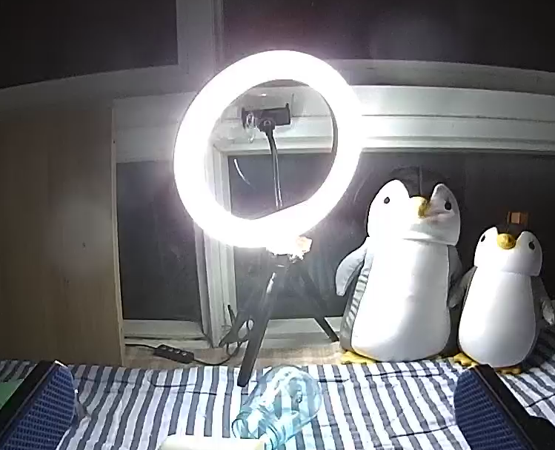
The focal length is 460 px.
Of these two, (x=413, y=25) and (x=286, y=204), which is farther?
(x=413, y=25)

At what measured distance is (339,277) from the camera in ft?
2.397

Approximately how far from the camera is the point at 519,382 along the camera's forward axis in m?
0.561

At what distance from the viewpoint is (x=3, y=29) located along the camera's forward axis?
2.190 feet

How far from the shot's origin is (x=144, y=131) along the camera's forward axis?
2.245ft

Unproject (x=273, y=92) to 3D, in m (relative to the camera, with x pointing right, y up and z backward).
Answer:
(-0.005, 0.194, -0.650)

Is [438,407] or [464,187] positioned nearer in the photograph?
[438,407]

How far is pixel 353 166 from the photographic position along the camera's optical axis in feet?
2.067

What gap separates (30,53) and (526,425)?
0.844 metres

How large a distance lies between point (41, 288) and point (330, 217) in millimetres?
490

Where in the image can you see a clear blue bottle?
(278,409)

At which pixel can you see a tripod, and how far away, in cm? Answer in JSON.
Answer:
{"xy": [267, 150], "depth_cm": 67.2}

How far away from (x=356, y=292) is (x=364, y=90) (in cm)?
31.6

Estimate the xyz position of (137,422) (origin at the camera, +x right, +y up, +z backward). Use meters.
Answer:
(-0.178, -0.253, -0.527)

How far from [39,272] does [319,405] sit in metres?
0.473

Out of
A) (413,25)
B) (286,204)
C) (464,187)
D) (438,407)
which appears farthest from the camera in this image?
(464,187)

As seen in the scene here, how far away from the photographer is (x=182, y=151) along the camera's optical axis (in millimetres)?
523

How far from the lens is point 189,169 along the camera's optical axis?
0.534 m

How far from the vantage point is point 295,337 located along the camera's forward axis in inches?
30.57
